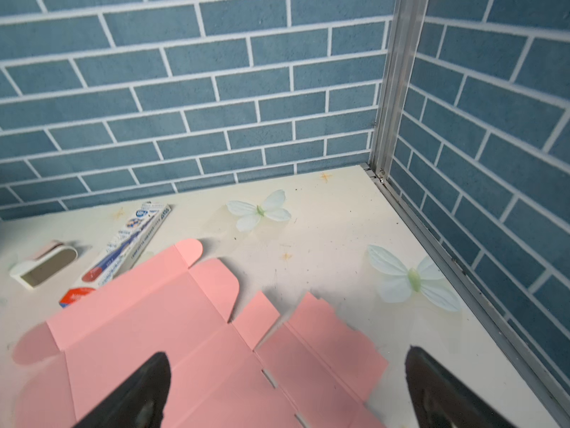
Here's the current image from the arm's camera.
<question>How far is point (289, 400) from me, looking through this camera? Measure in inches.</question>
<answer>Its depth is about 8.1 in.</answer>
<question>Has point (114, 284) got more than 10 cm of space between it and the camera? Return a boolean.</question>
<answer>true</answer>
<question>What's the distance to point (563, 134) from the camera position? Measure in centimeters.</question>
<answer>The camera is 21.6 cm from point (563, 134).</answer>
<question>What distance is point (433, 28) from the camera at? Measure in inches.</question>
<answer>13.8 in or so.</answer>
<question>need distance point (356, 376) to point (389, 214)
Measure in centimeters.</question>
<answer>Just about 23.6 cm.</answer>
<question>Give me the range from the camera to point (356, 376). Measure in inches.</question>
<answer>About 8.2 in.</answer>
